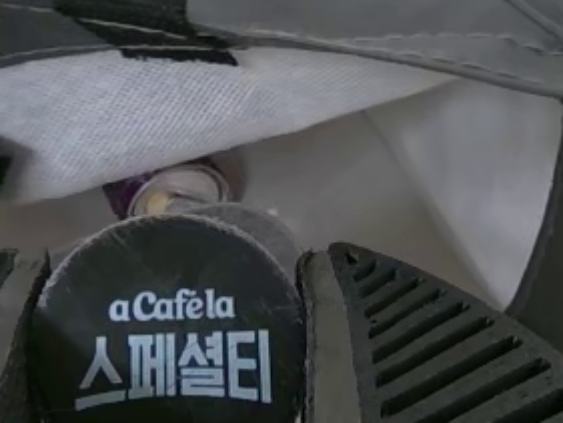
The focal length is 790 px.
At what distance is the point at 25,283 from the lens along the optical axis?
0.340 feet

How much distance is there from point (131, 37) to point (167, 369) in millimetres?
96

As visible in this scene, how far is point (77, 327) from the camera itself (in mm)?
99

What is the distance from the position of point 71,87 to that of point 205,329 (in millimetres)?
103

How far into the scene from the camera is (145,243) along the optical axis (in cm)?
10.1

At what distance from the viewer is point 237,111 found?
19.3cm

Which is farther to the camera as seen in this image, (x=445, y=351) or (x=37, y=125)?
(x=37, y=125)

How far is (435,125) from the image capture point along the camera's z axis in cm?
22.5

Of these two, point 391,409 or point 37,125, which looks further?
point 37,125

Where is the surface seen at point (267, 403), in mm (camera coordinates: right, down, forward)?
(-2, 24, 100)

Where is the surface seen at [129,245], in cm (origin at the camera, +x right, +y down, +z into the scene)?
(-2.0, 0.4, 10.1)

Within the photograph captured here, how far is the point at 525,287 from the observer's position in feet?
0.61

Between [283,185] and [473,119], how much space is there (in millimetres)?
205

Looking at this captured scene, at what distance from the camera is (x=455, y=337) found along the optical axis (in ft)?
0.31

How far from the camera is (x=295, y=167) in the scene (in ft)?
1.32

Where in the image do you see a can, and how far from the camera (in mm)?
[181,189], 371 mm
